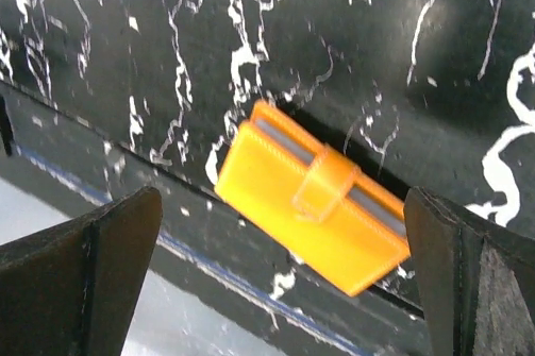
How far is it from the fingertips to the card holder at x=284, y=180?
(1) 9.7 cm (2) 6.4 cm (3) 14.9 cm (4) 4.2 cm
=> (2) 6.4 cm
